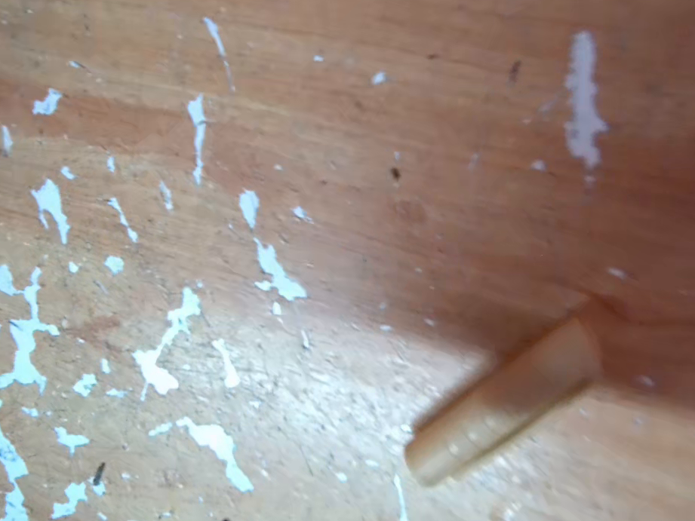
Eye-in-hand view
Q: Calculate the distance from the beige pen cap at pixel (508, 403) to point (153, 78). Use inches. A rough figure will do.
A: 5 in
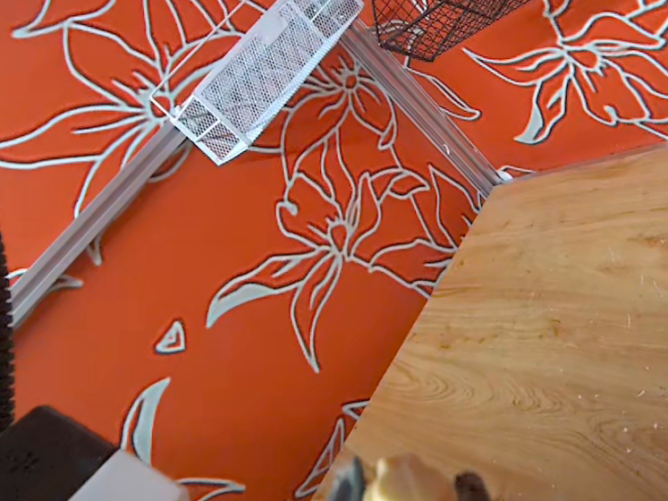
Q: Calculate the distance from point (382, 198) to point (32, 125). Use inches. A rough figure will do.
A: 19 in
